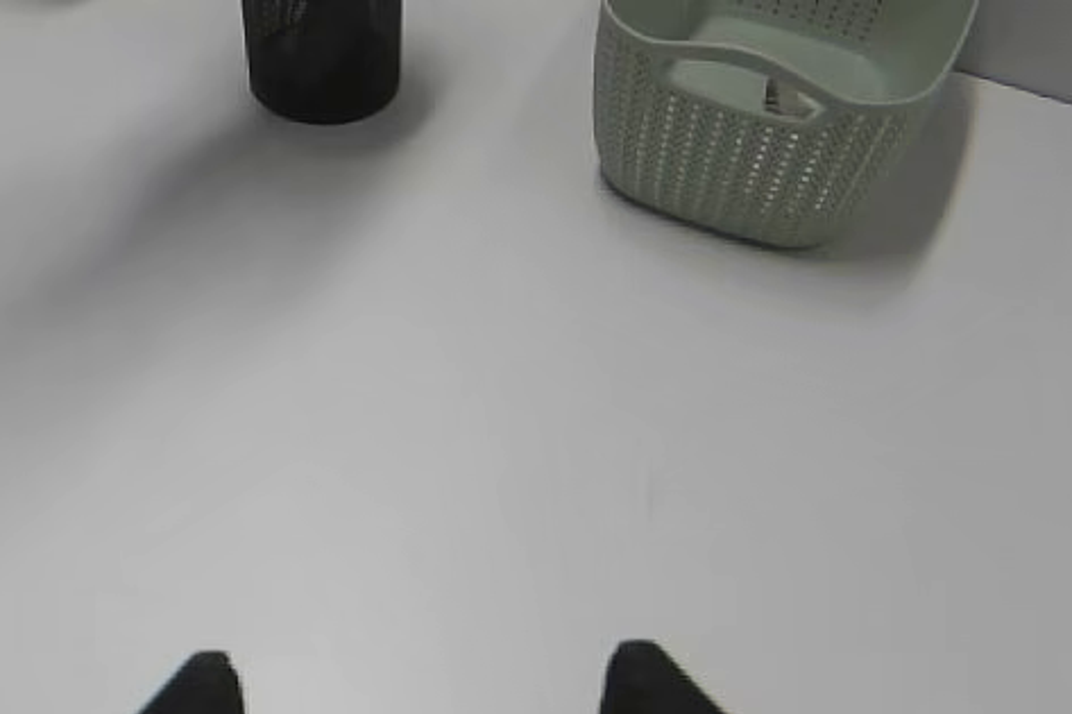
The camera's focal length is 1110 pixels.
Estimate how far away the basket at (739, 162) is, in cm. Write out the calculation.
Physical span ≈ 13.9 cm
Edges: (594, 124), (928, 124)
Span in the image = 928 − 594 = 334 px
Distance from the camera = focal length × physical span ÷ span in the image = 1110 × 13.9 ÷ 334 = 46.2 cm
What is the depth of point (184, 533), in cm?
41.2
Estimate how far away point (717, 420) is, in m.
0.454
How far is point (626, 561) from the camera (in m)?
0.413
